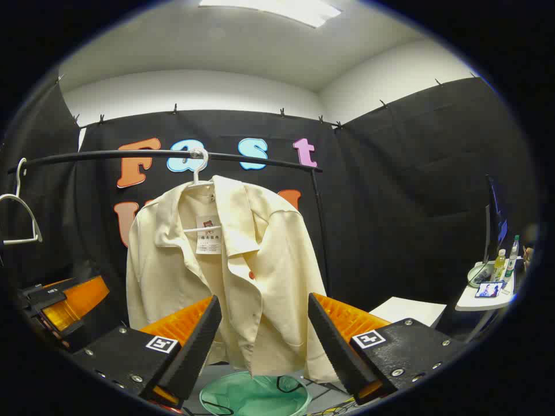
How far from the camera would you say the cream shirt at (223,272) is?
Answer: Around 33 cm.
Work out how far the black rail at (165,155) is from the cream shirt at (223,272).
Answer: Around 31 cm.
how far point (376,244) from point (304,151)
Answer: Around 95 cm.
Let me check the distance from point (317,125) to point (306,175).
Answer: Around 60 cm.
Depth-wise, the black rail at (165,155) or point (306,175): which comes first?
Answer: The black rail at (165,155).
